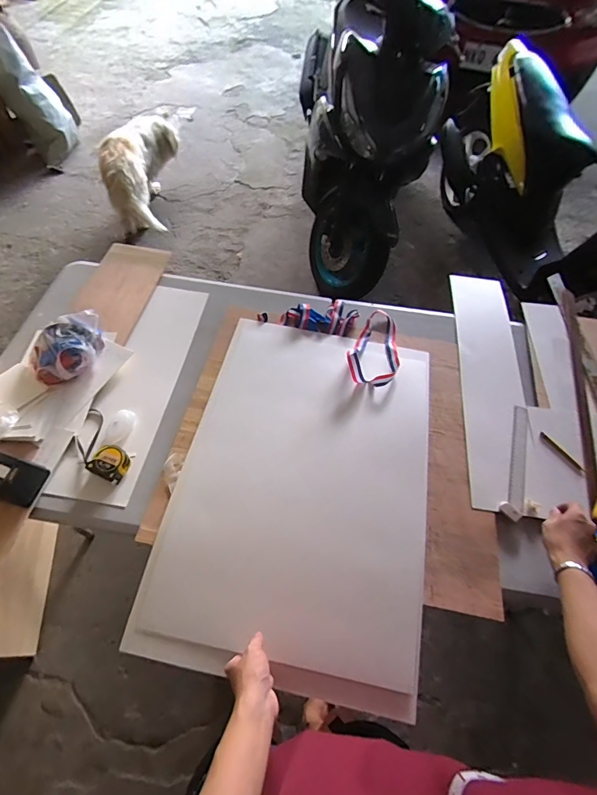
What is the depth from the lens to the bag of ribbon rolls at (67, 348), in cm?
88.7
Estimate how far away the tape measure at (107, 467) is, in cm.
78.5
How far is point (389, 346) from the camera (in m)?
0.94
